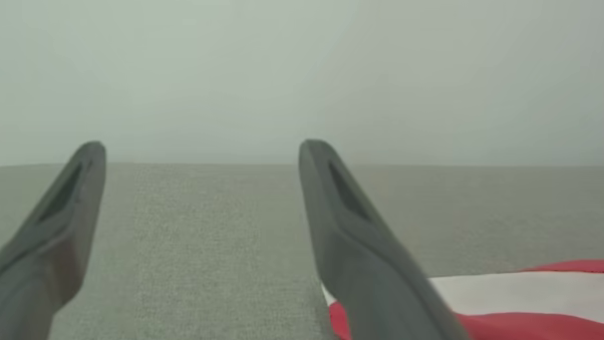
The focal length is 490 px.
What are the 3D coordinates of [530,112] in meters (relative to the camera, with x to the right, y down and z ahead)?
(0.291, -0.076, 0.687)

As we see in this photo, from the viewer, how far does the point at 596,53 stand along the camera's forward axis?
0.666 m

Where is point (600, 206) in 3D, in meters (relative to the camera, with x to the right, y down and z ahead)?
(0.251, 0.031, 0.465)

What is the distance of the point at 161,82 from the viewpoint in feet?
1.883

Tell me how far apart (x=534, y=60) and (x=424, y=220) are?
1.173 ft

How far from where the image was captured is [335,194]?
0.095 metres

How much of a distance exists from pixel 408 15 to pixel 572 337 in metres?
0.419

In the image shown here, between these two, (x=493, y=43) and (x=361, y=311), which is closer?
(x=361, y=311)

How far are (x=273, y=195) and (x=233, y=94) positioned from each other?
0.223 meters

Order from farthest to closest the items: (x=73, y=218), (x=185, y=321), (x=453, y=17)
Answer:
(x=453, y=17), (x=185, y=321), (x=73, y=218)

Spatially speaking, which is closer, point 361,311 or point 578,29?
point 361,311

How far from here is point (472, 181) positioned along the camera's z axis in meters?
0.486

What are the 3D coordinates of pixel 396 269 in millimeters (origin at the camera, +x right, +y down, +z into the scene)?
(14, 16, 81)

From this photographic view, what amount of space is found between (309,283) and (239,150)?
335mm

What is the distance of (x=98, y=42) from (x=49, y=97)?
97 millimetres

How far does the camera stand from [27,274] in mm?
68

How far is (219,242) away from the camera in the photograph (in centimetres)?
35.5

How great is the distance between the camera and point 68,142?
0.579 metres

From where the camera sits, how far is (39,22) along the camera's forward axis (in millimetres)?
512

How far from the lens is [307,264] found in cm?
34.4

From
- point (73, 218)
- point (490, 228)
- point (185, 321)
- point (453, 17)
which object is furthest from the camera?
point (453, 17)

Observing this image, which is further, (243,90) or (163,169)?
(243,90)

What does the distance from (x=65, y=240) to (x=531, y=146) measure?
0.723 meters
